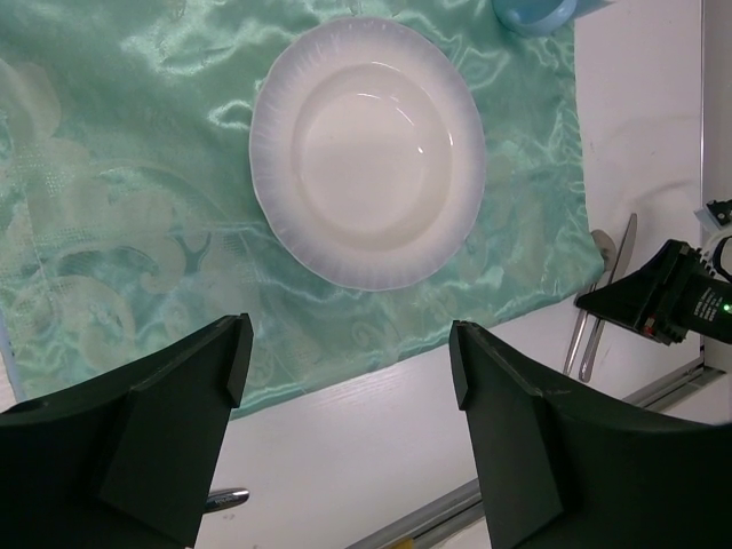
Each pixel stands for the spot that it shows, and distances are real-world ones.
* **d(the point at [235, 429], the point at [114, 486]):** 30.3 cm
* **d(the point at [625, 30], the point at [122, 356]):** 62.4 cm
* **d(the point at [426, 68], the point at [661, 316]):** 33.6 cm
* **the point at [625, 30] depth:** 52.3 cm
